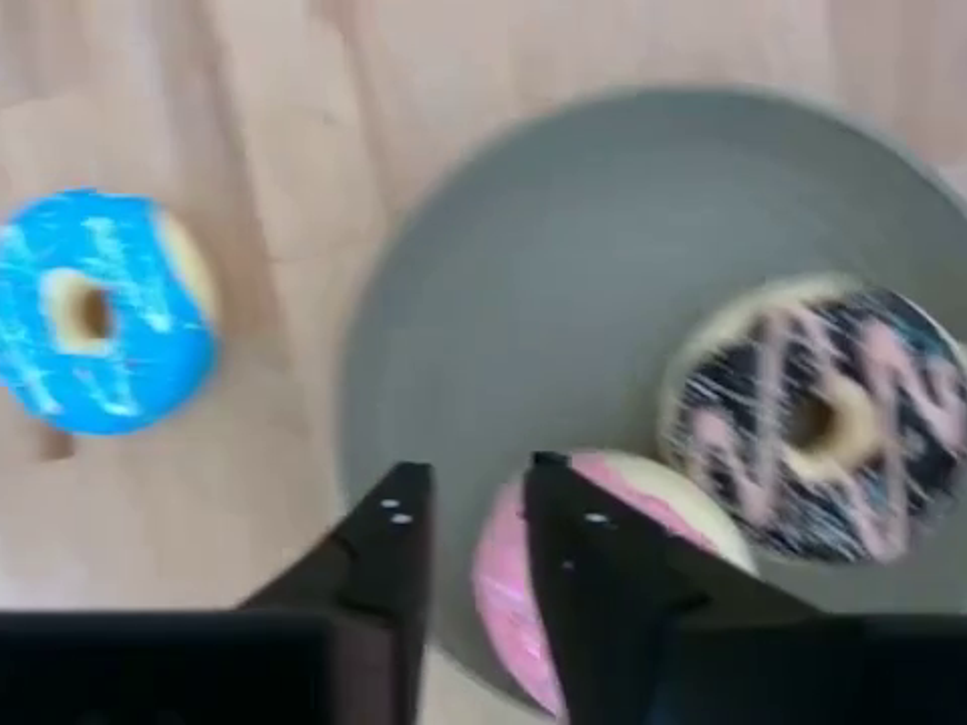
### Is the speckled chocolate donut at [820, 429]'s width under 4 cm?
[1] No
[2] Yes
[1] No

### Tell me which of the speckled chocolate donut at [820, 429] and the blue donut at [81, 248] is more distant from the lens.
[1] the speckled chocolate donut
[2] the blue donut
[2] the blue donut

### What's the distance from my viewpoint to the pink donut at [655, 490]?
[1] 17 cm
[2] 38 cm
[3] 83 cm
[1] 17 cm

